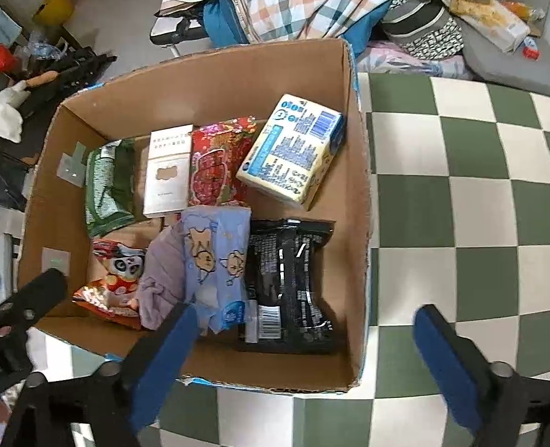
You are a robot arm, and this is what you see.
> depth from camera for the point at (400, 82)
0.296 m
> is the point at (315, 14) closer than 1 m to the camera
Yes
